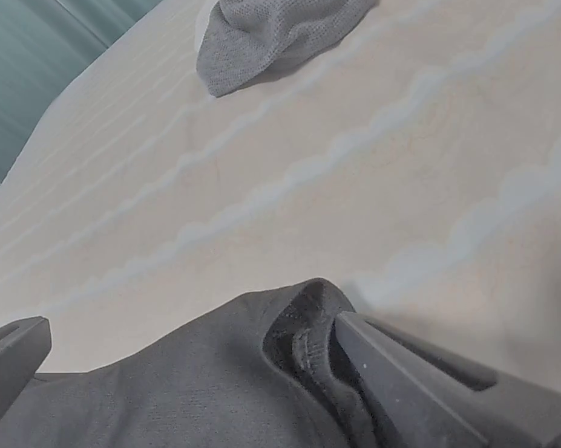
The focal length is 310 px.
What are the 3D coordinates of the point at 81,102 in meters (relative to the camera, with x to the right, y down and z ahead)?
(-0.515, -0.315, 0.670)

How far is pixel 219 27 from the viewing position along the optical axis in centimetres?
25.4

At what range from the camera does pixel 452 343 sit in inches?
4.36

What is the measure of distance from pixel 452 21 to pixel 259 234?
0.598ft

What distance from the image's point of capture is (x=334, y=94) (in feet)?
0.649

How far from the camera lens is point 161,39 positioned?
531 millimetres

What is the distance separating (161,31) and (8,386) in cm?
73.8

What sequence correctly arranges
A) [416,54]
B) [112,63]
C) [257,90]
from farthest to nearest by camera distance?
[112,63]
[257,90]
[416,54]

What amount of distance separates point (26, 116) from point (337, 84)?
6.836 ft

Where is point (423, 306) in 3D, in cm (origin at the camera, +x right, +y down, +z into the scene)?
(5.5, 3.2, 12.2)

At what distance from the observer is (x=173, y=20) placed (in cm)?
56.9

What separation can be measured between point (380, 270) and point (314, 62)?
164mm

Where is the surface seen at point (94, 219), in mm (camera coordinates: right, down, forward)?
(-187, 0, 284)

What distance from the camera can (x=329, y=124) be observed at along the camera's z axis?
18.8 cm

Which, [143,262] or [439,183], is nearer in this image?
[439,183]

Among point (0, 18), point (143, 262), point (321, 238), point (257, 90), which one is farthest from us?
point (0, 18)

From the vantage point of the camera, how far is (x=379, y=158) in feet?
0.529

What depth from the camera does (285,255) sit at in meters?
0.162

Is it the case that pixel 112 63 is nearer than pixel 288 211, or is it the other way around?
pixel 288 211

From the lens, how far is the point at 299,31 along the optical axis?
0.664 feet

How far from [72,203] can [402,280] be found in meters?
0.375

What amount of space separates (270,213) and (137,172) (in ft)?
0.575

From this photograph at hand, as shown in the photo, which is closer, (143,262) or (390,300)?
(390,300)
